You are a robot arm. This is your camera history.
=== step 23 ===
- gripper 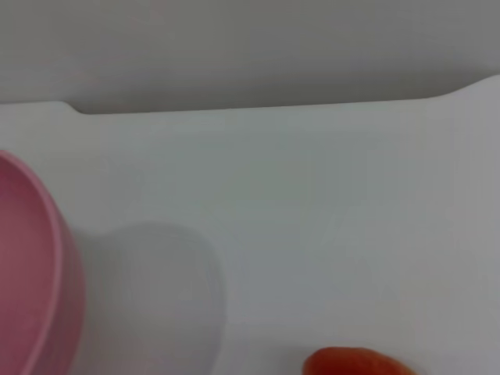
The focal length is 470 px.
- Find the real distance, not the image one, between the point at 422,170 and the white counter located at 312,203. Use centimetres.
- Around 7.8 cm.
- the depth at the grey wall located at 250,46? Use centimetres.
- Around 37.7 cm.
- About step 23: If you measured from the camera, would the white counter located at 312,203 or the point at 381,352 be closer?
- The point at 381,352.
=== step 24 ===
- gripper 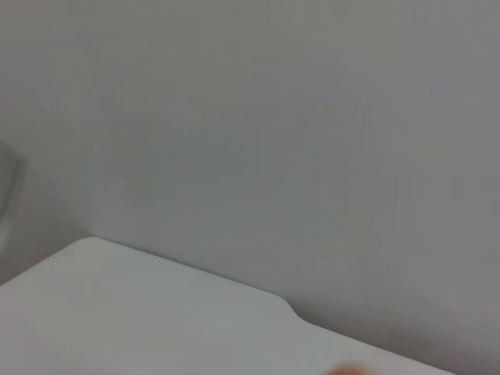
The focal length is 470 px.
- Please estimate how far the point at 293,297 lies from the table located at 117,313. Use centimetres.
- Around 20.5 cm.
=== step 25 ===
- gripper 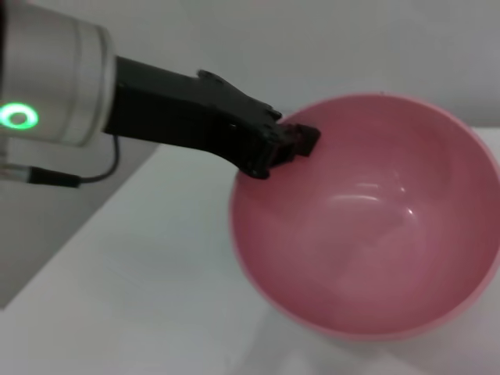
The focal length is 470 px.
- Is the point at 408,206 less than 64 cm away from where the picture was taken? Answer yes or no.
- Yes.
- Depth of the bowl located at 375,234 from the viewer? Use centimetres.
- Around 34.3 cm.
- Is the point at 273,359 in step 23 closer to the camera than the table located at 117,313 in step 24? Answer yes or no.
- Yes.
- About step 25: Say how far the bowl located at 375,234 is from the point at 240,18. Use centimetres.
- Around 29.1 cm.
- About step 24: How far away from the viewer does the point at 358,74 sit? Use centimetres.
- Around 37.1 cm.
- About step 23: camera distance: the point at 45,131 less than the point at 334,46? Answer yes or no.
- No.
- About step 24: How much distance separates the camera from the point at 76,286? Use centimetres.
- Around 61.3 cm.
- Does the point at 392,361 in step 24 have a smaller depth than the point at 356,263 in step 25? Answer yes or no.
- No.
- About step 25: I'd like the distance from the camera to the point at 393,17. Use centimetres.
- Around 41.9 cm.
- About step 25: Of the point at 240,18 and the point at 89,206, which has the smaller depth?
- The point at 240,18.
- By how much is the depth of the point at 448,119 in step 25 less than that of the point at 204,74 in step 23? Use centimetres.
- 12.3 cm.
